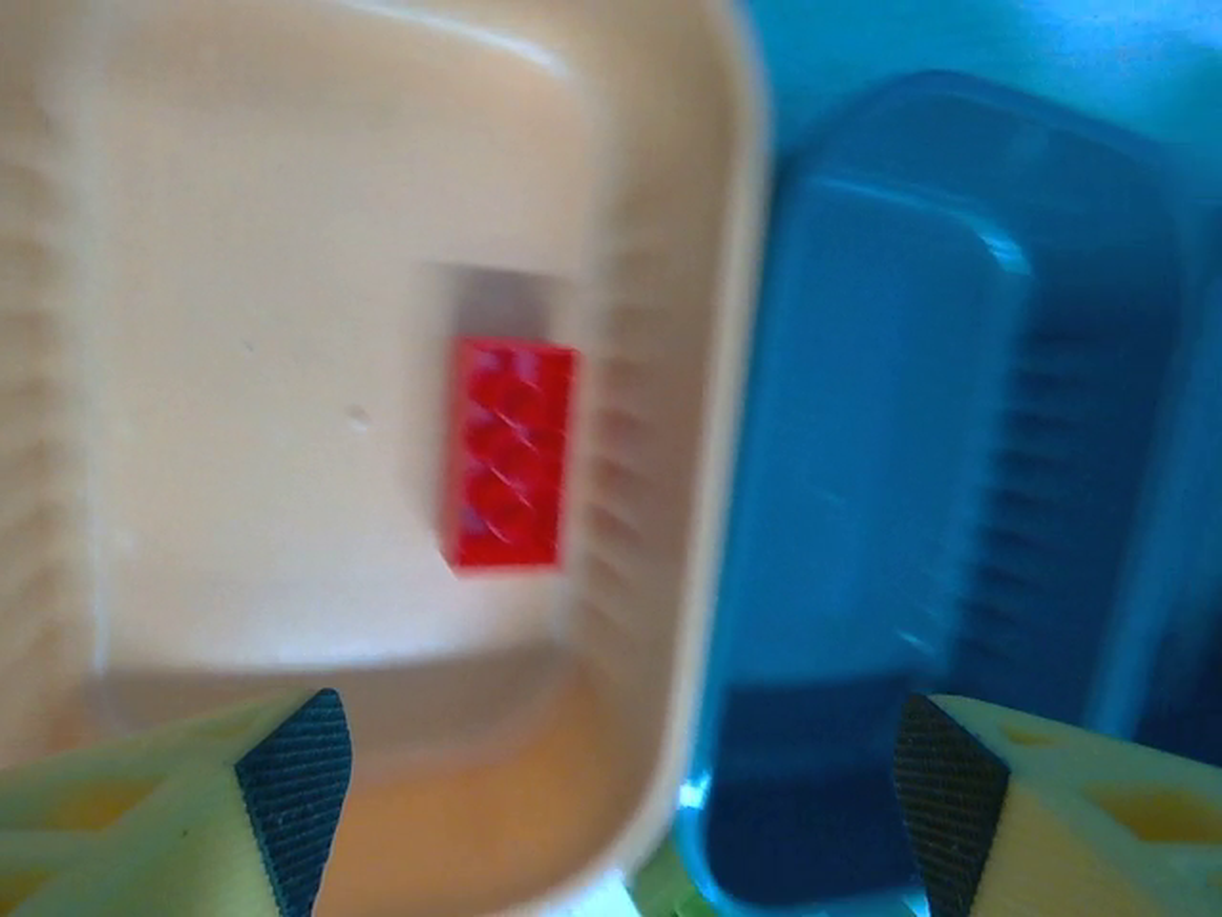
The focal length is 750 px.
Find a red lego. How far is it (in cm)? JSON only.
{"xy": [510, 457], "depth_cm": 20.4}
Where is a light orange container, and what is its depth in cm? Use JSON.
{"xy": [289, 287], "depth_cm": 19.4}
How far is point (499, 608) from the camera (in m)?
0.234
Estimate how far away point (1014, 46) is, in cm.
26.6
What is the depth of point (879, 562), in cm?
28.9
